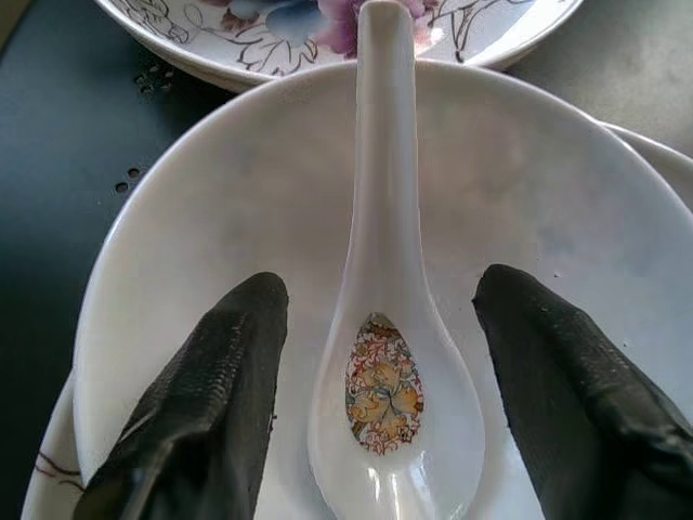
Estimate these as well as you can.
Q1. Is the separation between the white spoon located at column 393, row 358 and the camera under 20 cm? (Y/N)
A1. Y

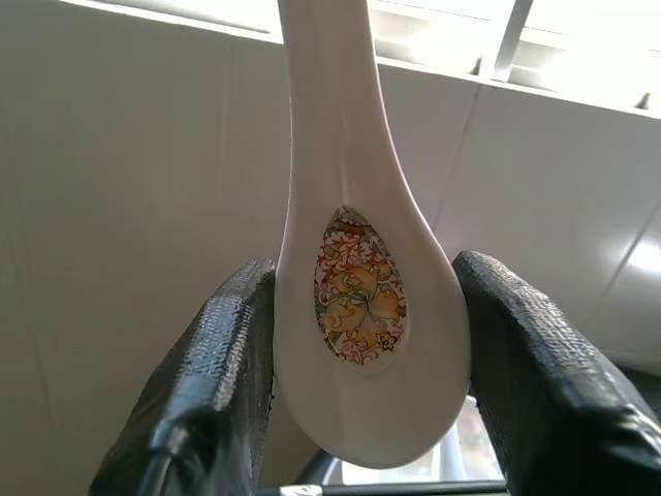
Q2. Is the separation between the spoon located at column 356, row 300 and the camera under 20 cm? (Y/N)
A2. Y

